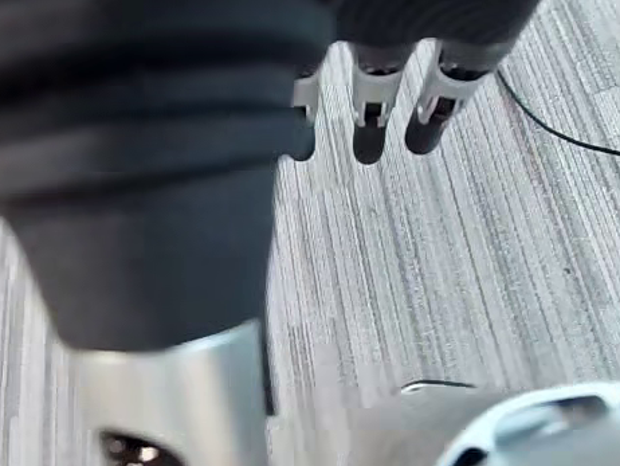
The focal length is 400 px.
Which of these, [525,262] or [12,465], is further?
[12,465]

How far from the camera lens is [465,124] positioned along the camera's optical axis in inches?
26.36

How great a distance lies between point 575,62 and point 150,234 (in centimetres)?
77.3

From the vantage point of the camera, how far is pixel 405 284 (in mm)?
619

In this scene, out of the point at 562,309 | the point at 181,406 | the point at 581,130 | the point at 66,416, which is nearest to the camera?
the point at 181,406

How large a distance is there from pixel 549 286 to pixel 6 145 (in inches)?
24.00

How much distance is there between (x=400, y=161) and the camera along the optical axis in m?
0.69

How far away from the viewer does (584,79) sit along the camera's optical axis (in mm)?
622

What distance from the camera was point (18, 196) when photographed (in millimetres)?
67

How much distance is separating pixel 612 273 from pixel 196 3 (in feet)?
2.06

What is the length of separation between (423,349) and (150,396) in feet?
1.82

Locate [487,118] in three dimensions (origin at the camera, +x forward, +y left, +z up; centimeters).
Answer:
(65.8, -28.5, 18.2)

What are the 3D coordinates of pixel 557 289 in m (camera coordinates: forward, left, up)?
(0.537, -0.329, -0.076)

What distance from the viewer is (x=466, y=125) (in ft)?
2.19

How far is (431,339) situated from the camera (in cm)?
57.7

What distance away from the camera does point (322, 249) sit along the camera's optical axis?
695 millimetres

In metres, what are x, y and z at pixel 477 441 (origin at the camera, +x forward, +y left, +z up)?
(0.152, -0.065, -0.080)

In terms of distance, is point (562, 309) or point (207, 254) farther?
point (562, 309)

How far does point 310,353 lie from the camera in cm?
64.2

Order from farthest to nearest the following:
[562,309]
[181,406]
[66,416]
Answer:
[66,416]
[562,309]
[181,406]

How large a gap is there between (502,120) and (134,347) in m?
0.69

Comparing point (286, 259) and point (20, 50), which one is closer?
point (20, 50)

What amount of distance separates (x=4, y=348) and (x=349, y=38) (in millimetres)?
1178
